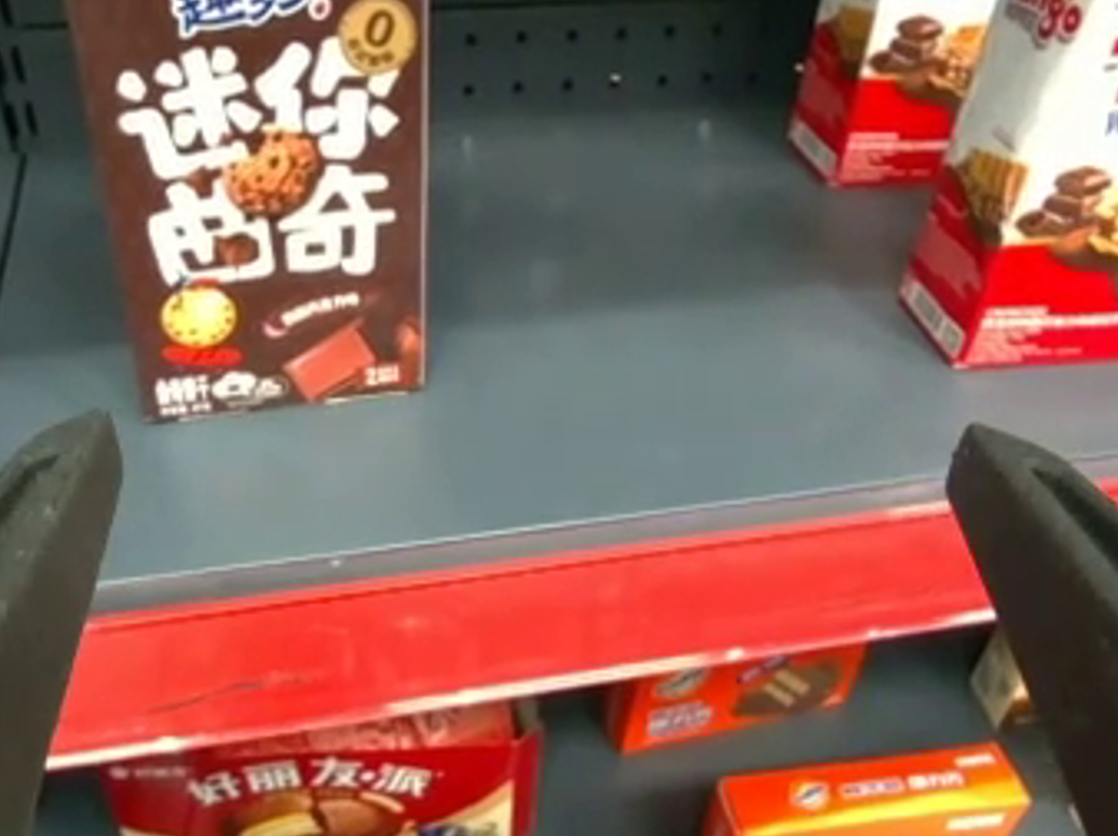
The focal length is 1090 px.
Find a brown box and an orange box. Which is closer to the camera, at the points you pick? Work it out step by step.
Brown box: at (240, 137), depth ≈ 25.8 cm
Orange box: at (860, 827), depth ≈ 51.2 cm
Comparison: 25.8 < 51.2
Closer: brown box
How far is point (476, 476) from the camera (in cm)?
28.0
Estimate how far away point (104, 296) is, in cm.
36.5
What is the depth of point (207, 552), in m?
0.261
